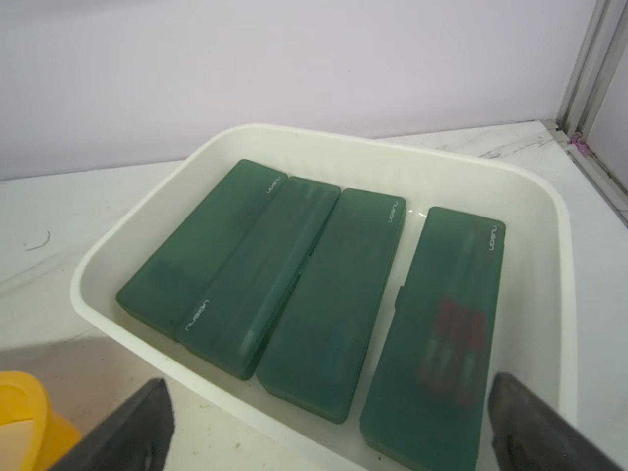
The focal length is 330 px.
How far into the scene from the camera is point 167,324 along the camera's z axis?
11.24 inches

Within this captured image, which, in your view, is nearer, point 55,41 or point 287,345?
point 287,345

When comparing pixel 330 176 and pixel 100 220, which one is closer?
pixel 330 176

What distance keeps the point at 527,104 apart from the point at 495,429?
47.8cm

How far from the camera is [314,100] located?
1.490 ft

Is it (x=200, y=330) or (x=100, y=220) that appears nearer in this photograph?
(x=200, y=330)

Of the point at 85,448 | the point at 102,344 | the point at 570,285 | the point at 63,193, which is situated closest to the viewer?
the point at 85,448

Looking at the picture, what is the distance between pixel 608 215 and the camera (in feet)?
1.035

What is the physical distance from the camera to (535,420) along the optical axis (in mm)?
77

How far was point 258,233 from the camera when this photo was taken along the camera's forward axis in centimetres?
33.7

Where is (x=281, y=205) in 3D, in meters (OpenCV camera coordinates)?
(-0.034, -0.032, 0.356)

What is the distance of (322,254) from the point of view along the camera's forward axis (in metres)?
0.307

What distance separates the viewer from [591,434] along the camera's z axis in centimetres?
22.0

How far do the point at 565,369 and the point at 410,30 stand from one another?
365 millimetres

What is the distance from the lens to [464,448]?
0.680 ft

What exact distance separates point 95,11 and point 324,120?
0.308m

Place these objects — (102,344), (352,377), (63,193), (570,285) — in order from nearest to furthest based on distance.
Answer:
(570,285) → (352,377) → (102,344) → (63,193)

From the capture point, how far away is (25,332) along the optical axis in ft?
1.122

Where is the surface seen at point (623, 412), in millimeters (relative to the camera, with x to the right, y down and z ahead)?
(204, 108, 222)

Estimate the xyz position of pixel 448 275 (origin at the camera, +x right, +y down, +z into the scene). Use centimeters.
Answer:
(11.1, 3.0, 27.5)

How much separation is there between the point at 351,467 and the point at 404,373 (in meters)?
0.080

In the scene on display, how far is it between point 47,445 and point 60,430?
0.020m

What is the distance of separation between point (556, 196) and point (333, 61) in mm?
295
